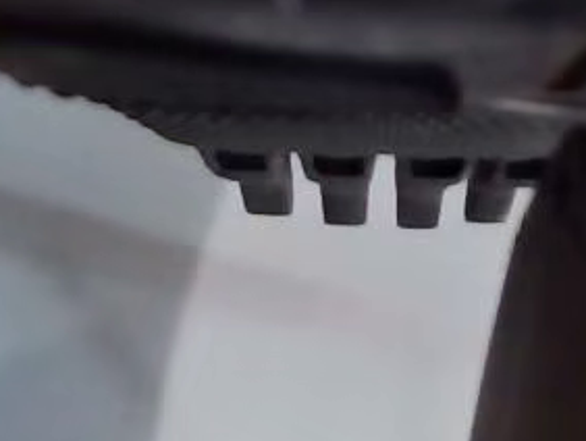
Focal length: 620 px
Input: In this picture, how far from the camera is the point at (x=528, y=246)?
Output: about 63 millimetres
Input: In this picture, how far from the camera is the point at (x=555, y=184)?
Output: about 61 millimetres
Input: In this picture, how far from the camera is the point at (x=560, y=175)?
Output: about 60 millimetres
Input: In this picture, how far from the camera is the point at (x=564, y=165)?
Output: about 60 millimetres
